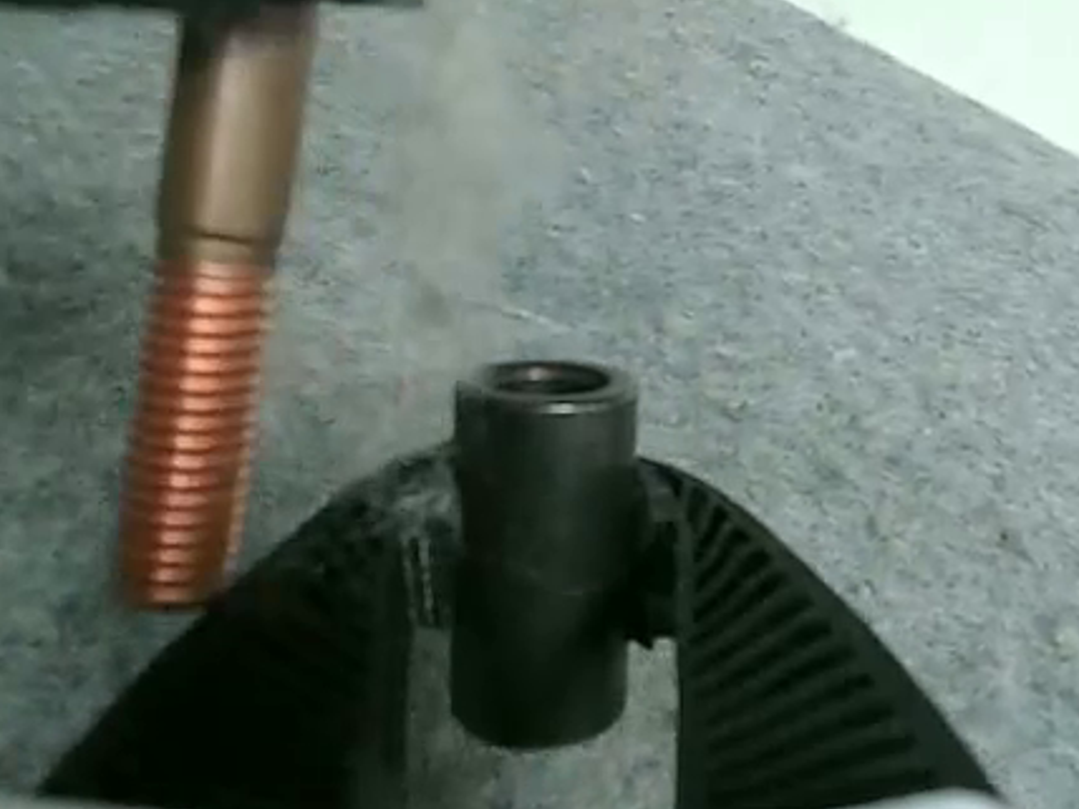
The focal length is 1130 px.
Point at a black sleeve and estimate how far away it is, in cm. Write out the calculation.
Position in the image: (545, 543)
Endpoints: (541, 748), (552, 362)
Apparent size = √((552 − 541)² + (748 − 362)²) = 386 px
Physical size ≈ 3.9 cm
Depth = focal length × physical size / apparent size = 1130 × 3.9 / 386 = 11.4 cm
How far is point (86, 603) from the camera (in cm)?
18.0
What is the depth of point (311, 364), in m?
0.232
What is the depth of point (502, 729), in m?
0.114
